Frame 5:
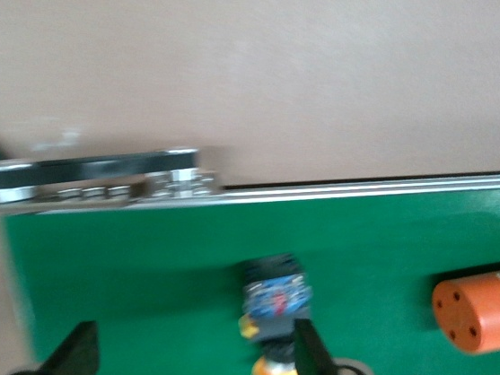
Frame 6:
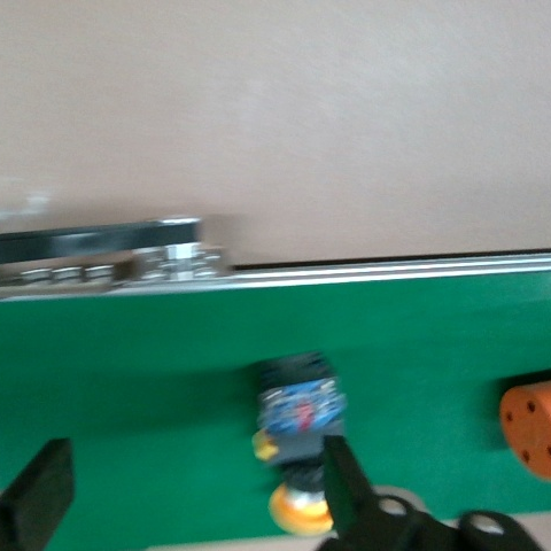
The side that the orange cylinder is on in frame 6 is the right.
